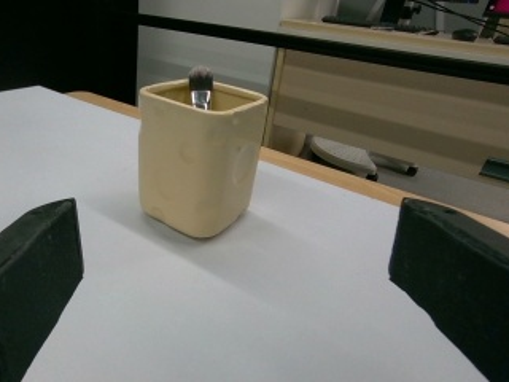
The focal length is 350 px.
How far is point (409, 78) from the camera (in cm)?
117.0
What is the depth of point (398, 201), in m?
0.415
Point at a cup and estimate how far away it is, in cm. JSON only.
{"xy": [199, 159], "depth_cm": 24.0}
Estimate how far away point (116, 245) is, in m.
0.268
